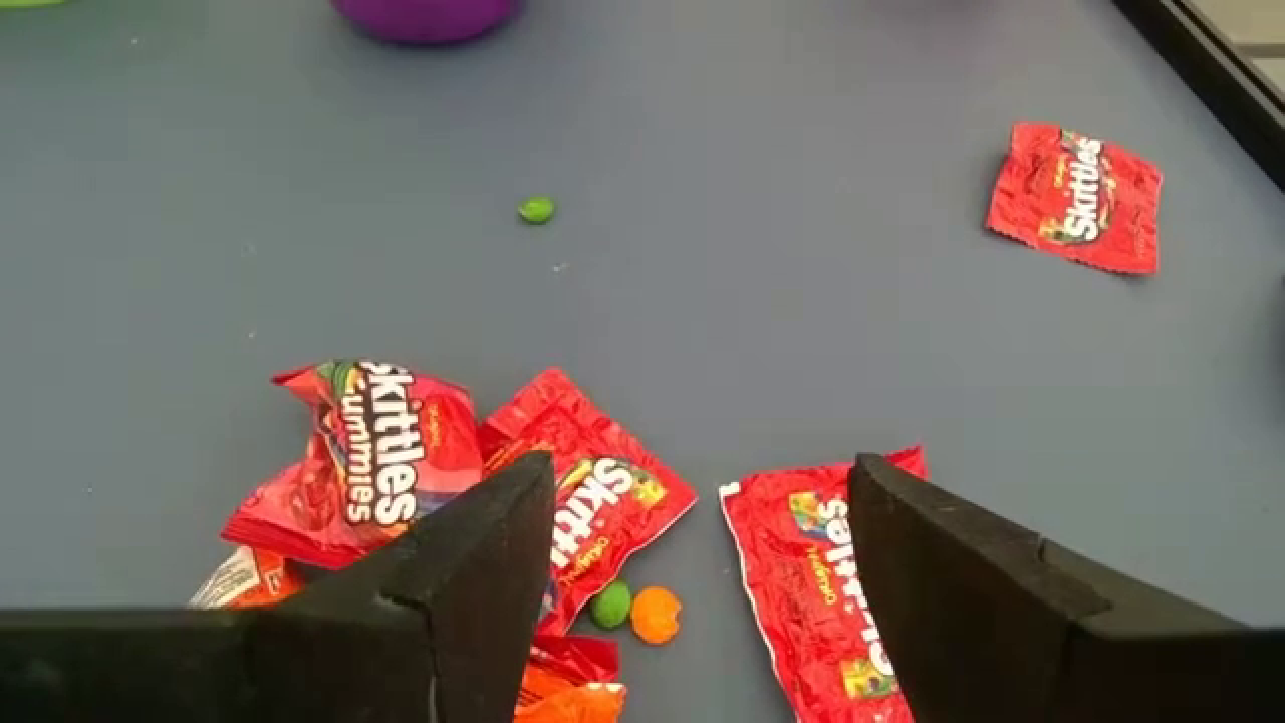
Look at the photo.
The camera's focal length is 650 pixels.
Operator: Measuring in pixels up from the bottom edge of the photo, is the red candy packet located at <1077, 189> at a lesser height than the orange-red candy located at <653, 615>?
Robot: no
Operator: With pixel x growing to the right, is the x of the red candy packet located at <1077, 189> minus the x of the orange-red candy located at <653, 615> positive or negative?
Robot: positive
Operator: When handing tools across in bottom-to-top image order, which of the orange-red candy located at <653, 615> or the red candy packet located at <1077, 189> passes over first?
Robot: the orange-red candy
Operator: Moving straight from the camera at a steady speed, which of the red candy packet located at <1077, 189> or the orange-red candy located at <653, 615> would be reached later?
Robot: the red candy packet
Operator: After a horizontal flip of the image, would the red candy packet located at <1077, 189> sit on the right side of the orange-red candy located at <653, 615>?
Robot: no
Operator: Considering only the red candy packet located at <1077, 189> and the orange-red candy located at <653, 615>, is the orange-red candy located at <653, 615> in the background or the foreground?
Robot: the foreground
